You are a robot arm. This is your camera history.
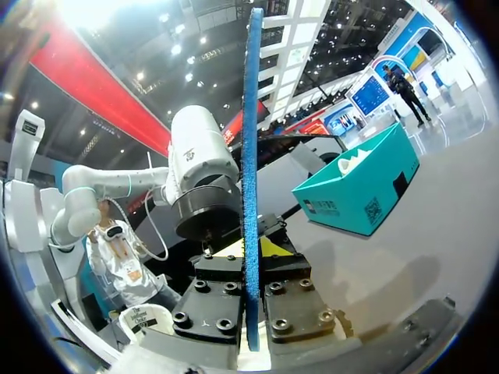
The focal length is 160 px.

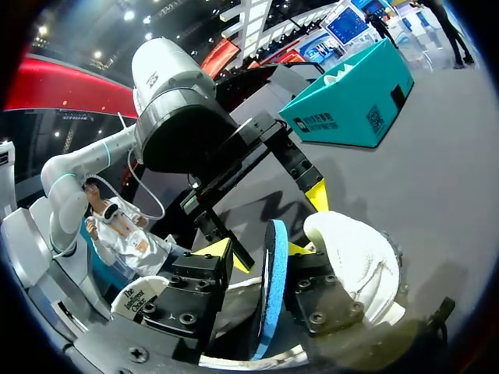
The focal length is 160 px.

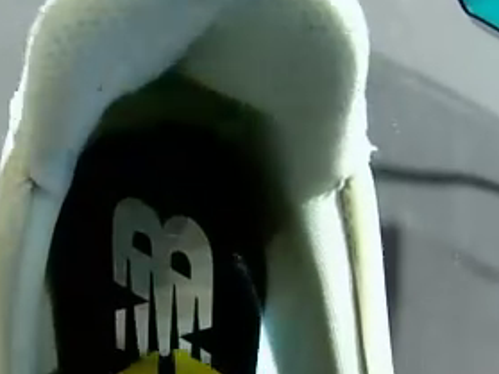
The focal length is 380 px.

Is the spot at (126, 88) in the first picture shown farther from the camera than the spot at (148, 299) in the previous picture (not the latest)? Yes.
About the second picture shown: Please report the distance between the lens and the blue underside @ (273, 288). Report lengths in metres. Approx. 0.06 metres.
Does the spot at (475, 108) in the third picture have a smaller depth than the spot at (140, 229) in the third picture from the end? Yes.
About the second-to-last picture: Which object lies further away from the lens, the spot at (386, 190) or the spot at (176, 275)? The spot at (386, 190).
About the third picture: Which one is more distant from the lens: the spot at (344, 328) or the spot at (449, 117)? The spot at (449, 117).
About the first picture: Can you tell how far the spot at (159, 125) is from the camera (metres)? Approx. 5.23 metres.
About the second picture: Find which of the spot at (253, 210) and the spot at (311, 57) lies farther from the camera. The spot at (311, 57).
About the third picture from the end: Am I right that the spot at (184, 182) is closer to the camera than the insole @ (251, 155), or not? No.
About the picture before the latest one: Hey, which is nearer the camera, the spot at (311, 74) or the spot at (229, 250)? The spot at (229, 250).
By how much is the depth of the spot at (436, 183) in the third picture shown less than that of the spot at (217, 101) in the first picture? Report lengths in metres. 5.66 metres.
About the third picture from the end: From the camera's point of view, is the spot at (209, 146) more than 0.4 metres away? No.
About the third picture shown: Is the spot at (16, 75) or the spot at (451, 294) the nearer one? The spot at (16, 75).
